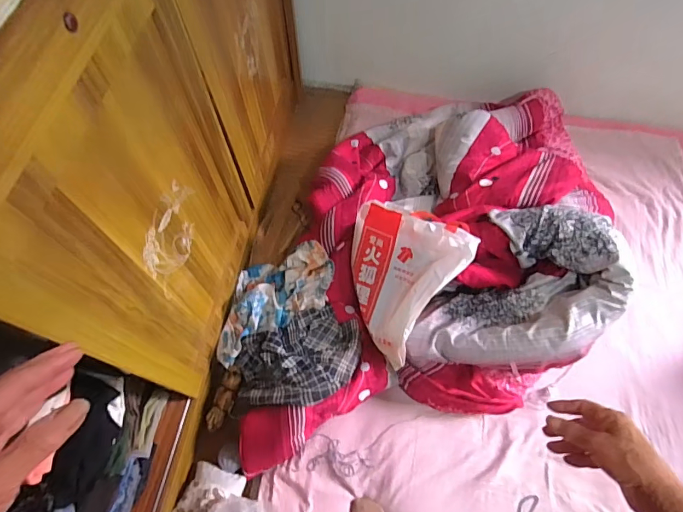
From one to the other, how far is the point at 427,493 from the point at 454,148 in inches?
36.41

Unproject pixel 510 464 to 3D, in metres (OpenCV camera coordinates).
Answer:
(0.429, 0.527, 1.072)

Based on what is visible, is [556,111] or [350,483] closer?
[350,483]

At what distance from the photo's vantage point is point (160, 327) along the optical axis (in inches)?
34.15

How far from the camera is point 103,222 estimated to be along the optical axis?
0.636 m

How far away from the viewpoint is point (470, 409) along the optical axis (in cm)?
108.1

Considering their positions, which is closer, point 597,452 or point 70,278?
point 597,452

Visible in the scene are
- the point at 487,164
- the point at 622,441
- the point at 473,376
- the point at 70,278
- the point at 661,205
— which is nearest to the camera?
the point at 622,441

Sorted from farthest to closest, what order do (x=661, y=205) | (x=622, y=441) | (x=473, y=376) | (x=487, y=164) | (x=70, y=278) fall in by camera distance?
1. (x=661, y=205)
2. (x=487, y=164)
3. (x=473, y=376)
4. (x=70, y=278)
5. (x=622, y=441)

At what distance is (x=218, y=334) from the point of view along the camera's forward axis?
1.149 m

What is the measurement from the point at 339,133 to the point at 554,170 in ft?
2.374

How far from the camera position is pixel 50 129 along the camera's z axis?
0.482 meters

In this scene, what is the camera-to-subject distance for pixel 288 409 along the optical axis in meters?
1.005

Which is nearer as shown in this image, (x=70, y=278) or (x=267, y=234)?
(x=70, y=278)

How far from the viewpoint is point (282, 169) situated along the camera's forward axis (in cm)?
143.5

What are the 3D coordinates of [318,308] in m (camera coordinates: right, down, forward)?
(-0.059, 0.138, 1.108)

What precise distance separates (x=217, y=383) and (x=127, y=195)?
655 millimetres

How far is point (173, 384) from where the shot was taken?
0.959 metres

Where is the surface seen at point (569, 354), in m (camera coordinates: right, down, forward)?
(0.503, 0.218, 0.933)

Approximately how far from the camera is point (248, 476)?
106.4 cm

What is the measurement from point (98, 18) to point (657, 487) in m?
0.767

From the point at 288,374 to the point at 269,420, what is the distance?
12.1cm

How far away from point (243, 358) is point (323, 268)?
0.314 m
